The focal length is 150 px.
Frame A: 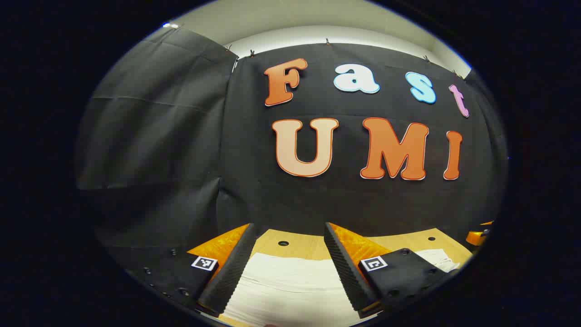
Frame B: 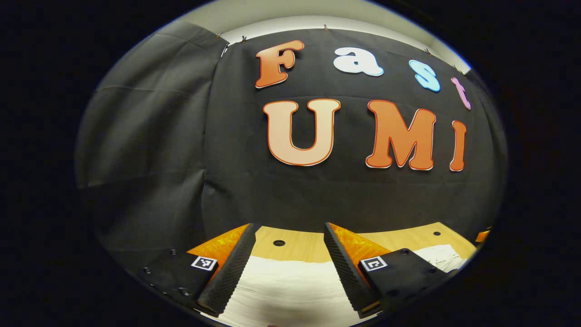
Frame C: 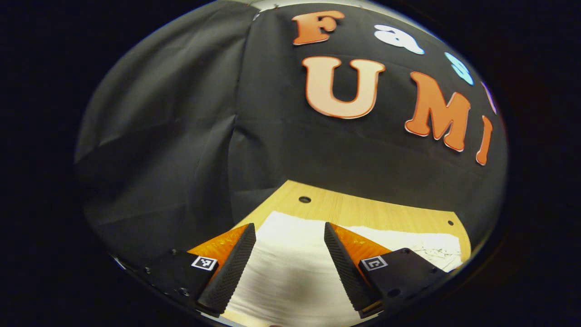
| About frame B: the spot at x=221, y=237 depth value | 10 cm |
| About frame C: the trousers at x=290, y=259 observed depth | 27 cm |
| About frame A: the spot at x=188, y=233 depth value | 53 cm |
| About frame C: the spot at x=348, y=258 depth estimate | 7 cm |
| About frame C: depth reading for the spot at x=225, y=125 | 58 cm |
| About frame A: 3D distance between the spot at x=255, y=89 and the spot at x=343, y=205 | 100 cm |
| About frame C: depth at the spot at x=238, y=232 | 12 cm |
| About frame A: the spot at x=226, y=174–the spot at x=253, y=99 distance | 57 cm |
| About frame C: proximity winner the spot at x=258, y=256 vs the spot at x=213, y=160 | the spot at x=258, y=256 |
